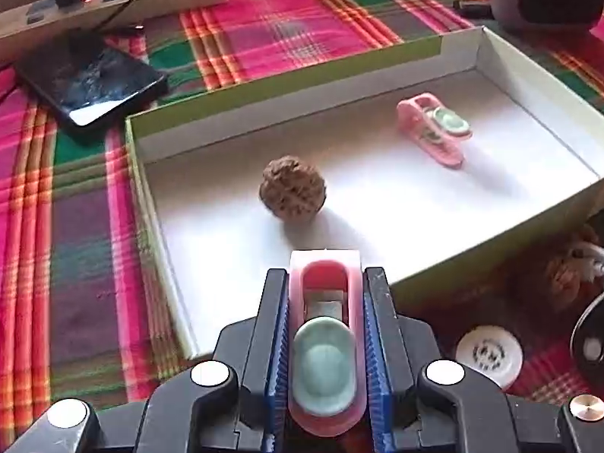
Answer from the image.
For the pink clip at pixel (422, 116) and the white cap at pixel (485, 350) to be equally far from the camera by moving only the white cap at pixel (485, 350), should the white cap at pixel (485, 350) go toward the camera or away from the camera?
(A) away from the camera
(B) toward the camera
A

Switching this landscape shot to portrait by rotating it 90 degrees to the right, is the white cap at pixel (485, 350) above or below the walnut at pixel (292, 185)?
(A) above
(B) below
B

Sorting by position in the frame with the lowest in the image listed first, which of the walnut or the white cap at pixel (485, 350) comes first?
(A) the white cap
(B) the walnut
A

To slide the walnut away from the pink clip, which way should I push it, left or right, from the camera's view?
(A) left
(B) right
A

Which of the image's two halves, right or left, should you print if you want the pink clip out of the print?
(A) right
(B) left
B

